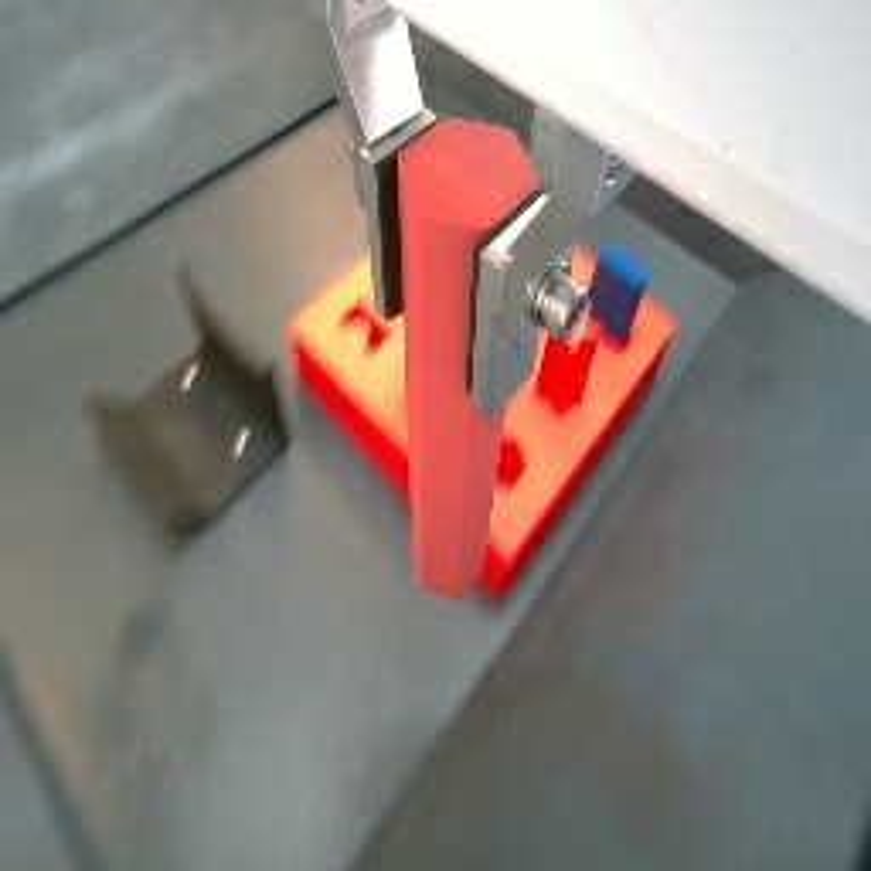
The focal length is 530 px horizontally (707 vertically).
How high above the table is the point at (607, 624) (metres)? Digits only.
0.062

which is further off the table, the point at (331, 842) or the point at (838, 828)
point at (838, 828)

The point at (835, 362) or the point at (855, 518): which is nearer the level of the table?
point at (835, 362)

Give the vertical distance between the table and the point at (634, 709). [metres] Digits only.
0.093

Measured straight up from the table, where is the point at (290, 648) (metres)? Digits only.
0.000

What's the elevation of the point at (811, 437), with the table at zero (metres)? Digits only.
0.108

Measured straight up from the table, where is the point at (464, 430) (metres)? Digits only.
0.235

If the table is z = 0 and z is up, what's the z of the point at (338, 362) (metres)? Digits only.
0.050

